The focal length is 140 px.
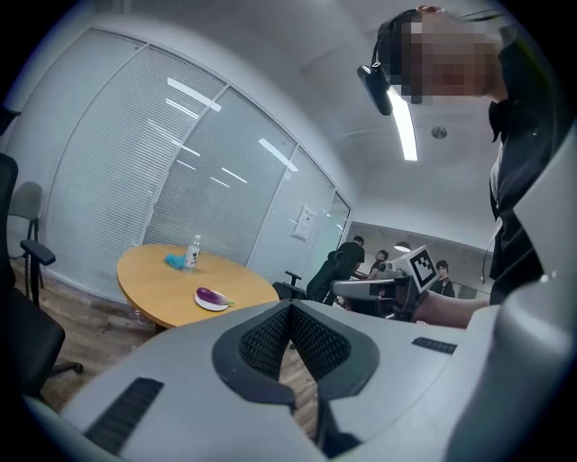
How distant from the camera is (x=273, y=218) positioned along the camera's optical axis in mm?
1652

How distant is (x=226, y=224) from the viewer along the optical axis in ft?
4.258

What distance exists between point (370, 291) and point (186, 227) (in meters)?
1.366

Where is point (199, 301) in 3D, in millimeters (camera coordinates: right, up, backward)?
(-373, -297, -474)

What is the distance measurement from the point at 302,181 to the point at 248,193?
827 mm

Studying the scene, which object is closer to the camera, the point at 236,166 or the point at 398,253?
the point at 236,166

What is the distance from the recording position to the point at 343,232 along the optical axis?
292.6 cm

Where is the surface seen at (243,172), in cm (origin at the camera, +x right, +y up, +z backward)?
(-46.1, 60.1, -130.2)

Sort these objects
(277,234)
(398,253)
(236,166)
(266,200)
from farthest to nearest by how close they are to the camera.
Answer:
(398,253) > (277,234) > (266,200) > (236,166)

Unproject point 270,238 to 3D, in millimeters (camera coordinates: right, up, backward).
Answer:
(-232, -95, -1677)

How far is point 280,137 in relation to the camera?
1.483 m

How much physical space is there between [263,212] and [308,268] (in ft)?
4.376

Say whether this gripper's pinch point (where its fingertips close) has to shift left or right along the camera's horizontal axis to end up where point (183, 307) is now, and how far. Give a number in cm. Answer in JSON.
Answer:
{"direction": "left", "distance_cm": 41.0}

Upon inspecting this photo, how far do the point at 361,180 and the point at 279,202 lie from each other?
261.0 cm

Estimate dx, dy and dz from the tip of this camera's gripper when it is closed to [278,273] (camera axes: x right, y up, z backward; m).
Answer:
(-0.158, -0.554, -1.766)

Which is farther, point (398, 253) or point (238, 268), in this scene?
point (398, 253)

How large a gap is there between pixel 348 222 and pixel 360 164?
1486 millimetres

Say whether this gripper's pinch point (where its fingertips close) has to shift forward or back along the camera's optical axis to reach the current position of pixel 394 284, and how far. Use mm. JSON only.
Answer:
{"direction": "forward", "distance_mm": 75}

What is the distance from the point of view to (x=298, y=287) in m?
2.238

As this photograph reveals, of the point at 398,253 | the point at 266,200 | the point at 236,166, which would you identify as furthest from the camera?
the point at 398,253

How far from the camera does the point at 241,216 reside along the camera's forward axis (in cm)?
138.3

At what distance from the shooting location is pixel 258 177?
1416mm

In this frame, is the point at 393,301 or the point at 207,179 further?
the point at 207,179

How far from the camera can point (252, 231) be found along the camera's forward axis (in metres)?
1.503

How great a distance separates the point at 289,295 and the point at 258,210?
1024mm

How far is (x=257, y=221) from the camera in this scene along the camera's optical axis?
4.991ft

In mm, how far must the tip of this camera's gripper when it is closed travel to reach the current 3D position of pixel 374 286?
152
